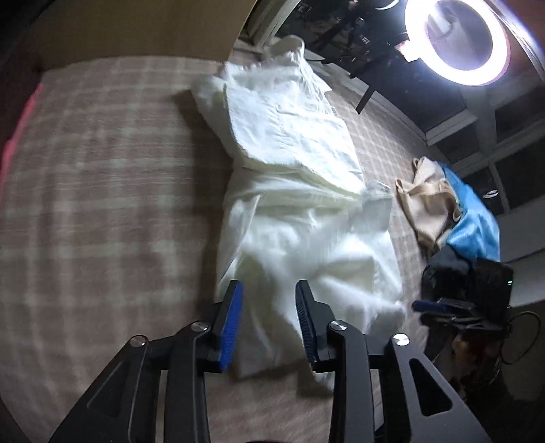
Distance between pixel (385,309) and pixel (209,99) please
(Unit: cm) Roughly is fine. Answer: 29 cm
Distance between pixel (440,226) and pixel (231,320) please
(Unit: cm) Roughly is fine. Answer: 42 cm
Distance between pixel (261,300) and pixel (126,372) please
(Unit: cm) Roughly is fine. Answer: 13 cm
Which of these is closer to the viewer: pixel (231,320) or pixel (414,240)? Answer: pixel (231,320)
